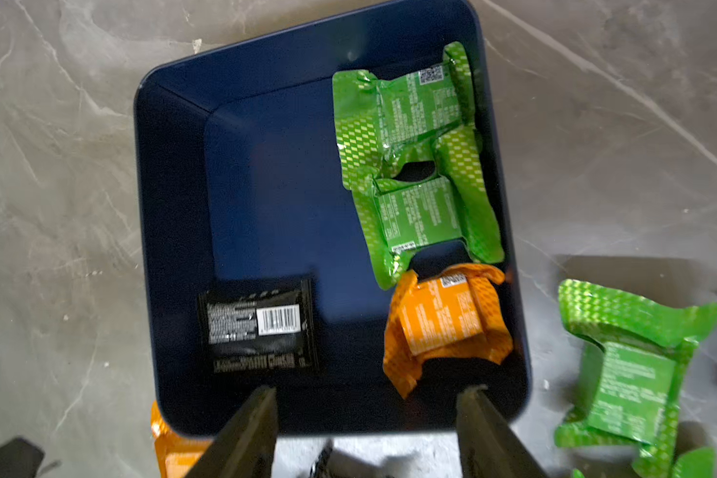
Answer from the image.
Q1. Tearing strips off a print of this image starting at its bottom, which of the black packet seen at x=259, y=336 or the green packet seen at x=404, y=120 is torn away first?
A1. The black packet

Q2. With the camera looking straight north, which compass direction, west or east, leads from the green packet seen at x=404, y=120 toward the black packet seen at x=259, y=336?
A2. West

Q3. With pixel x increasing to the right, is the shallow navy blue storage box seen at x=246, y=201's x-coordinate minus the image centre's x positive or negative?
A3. Negative

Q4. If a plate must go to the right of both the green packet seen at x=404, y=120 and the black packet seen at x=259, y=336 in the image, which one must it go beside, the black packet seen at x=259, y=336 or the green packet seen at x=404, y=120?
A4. The green packet

